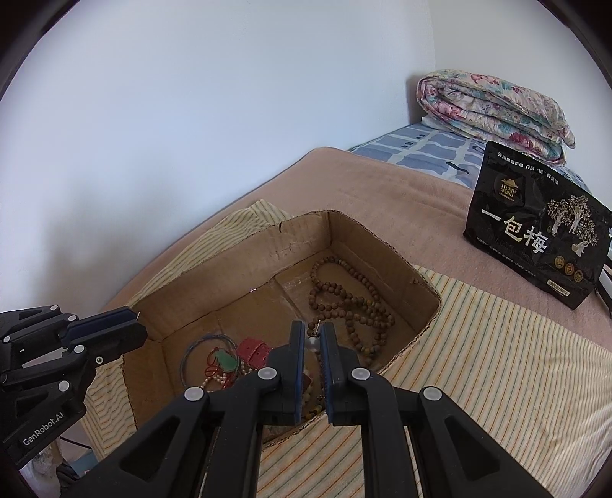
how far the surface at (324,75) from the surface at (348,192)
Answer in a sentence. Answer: The estimated distance from the surface at (348,192) to the surface at (324,75) is 34.5 centimetres.
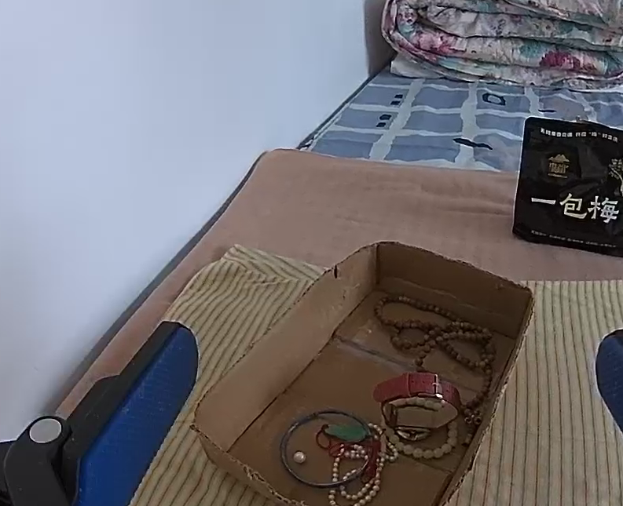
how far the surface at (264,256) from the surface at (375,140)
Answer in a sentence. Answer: The estimated distance from the surface at (375,140) to the surface at (264,256) is 43.3 centimetres.
